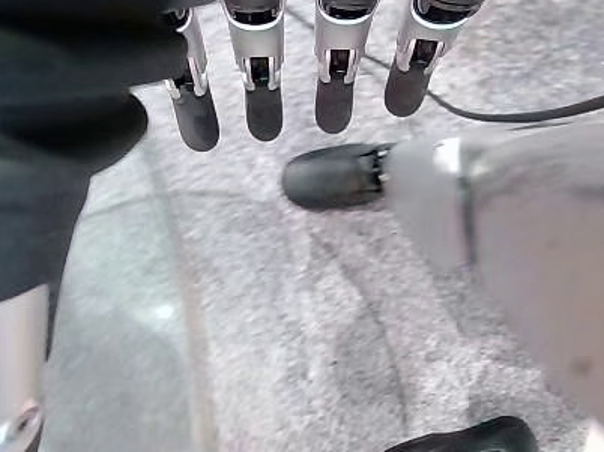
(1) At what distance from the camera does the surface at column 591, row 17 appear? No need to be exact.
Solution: ~22 in
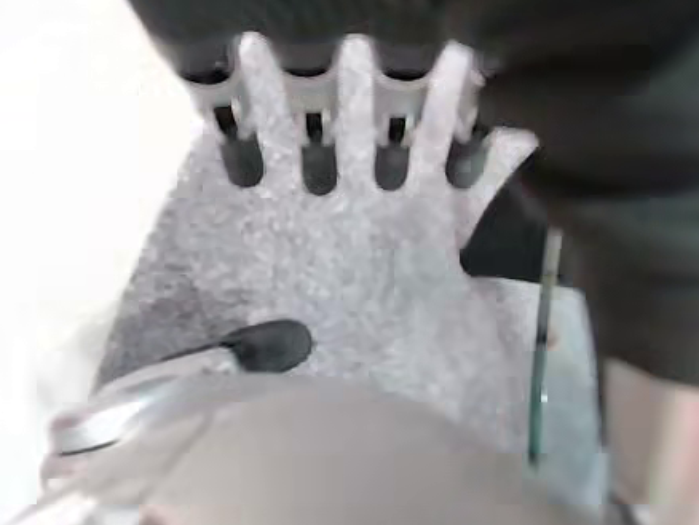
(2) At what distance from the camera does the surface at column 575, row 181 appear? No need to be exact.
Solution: ~3 in
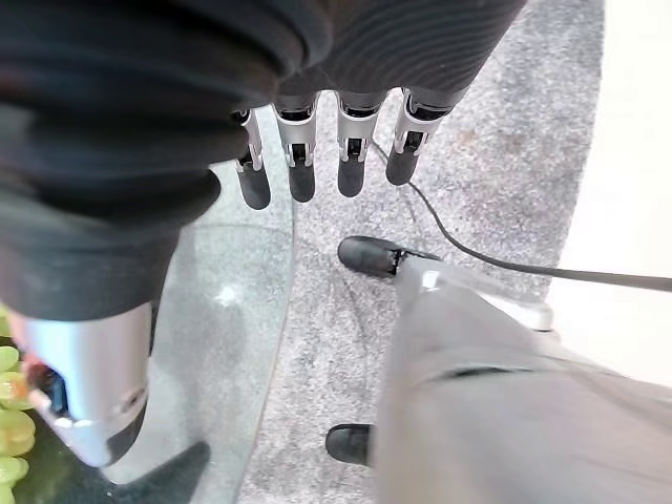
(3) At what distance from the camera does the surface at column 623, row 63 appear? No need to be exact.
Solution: ~24 in
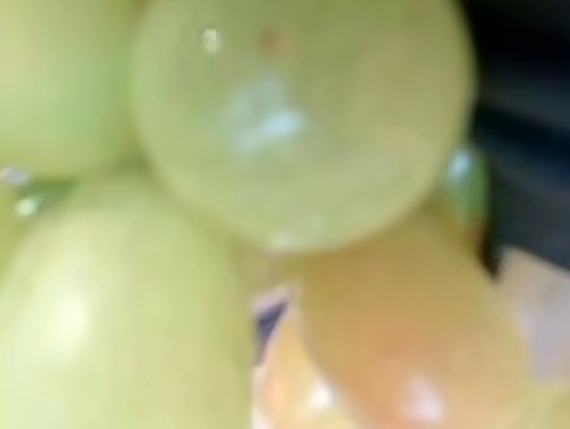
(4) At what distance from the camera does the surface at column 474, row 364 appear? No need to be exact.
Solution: ~3 in
